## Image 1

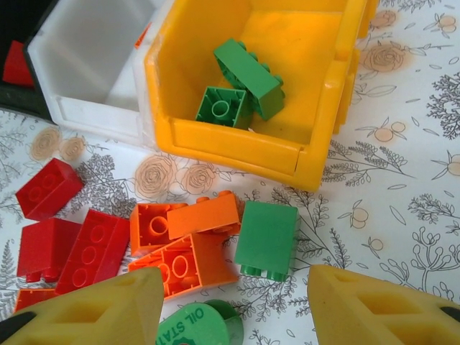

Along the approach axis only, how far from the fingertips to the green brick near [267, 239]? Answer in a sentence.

The along-axis distance from the fingertips to the green brick near [267, 239] works out to 6.1 centimetres.

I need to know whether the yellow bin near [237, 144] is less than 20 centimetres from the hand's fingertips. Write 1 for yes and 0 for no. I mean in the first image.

1

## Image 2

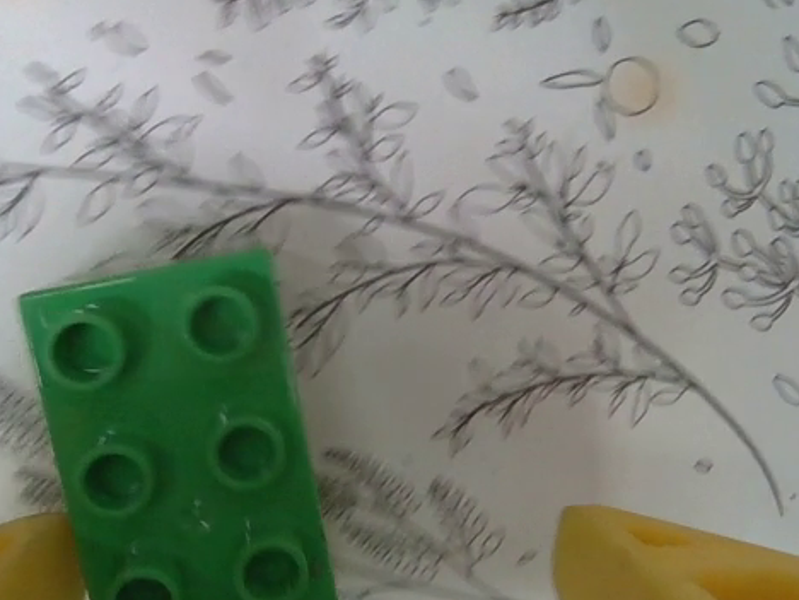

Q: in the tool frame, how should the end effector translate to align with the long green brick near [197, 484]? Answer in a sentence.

For a straight-on approach to the long green brick near [197, 484], shift the end effector 1.6 centimetres left and 1.4 centimetres up.

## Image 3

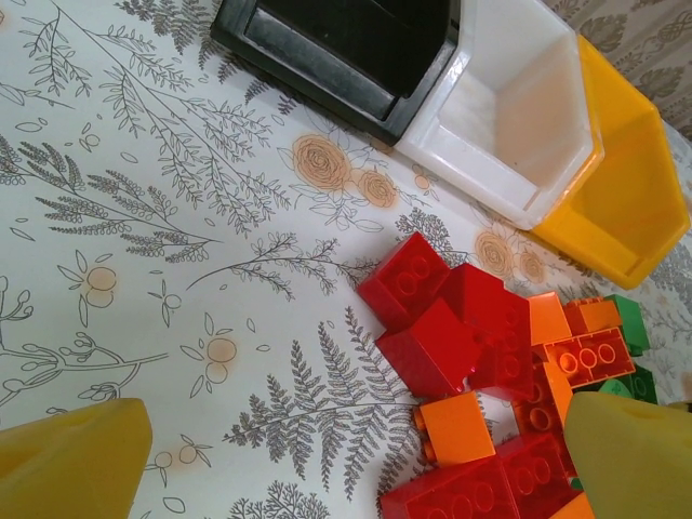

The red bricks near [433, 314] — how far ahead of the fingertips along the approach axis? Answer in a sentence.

The forward distance from the fingertips along the approach axis to the red bricks near [433, 314] is 11.5 centimetres.

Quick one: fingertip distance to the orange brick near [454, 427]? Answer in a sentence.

The gap from the gripper tips to the orange brick near [454, 427] is around 13.8 centimetres.

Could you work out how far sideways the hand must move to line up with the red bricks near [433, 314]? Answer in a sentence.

The side-to-side move that centers the gripper on the red bricks near [433, 314] is 4.1 centimetres right.

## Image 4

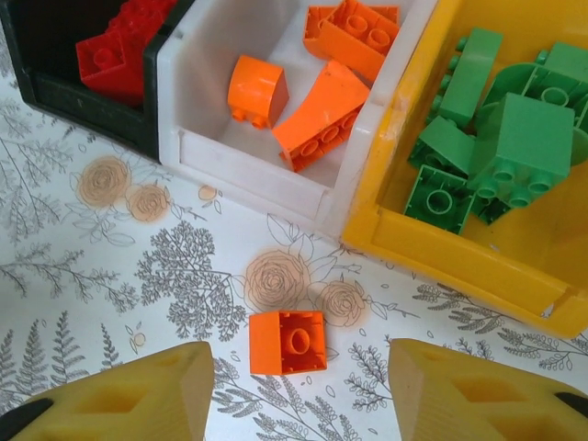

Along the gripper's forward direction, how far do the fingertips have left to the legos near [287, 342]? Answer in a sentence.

Depth-wise, along the approach, the legos near [287, 342] lies in front of the fingers by 7.2 centimetres.

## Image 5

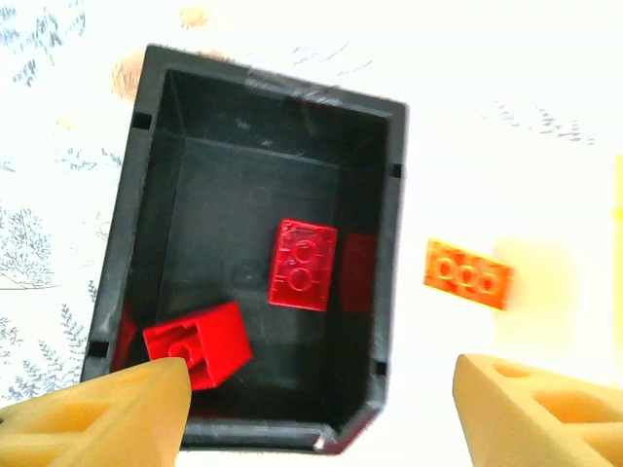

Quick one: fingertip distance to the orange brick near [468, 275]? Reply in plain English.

Straight-line range from the fingertips to the orange brick near [468, 275]: 18.4 centimetres.

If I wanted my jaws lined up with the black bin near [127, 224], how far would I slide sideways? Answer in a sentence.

The side-to-side move that centers the gripper on the black bin near [127, 224] is 7.5 centimetres left.

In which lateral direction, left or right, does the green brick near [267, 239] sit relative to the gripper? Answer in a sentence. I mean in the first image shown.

With the gripper as reference, the green brick near [267, 239] sits to the right.

